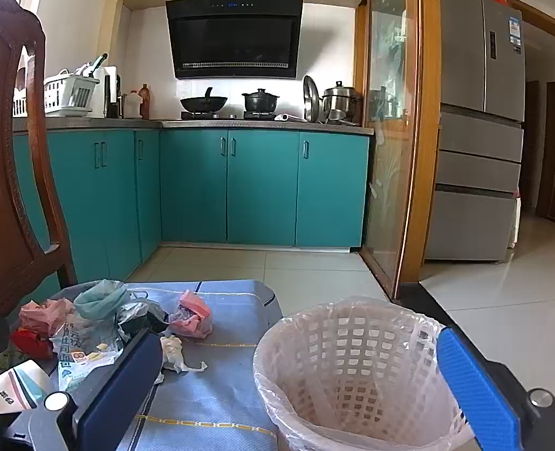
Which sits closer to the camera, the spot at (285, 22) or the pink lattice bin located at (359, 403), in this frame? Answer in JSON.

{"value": "pink lattice bin located at (359, 403)"}

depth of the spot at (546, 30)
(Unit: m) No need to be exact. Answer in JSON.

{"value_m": 2.4}

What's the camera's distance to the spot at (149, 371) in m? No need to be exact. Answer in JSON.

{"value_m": 0.1}

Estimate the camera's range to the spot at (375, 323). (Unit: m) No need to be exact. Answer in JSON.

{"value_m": 0.5}

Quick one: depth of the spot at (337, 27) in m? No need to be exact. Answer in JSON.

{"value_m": 2.2}

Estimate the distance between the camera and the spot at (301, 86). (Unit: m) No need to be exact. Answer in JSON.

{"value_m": 2.3}

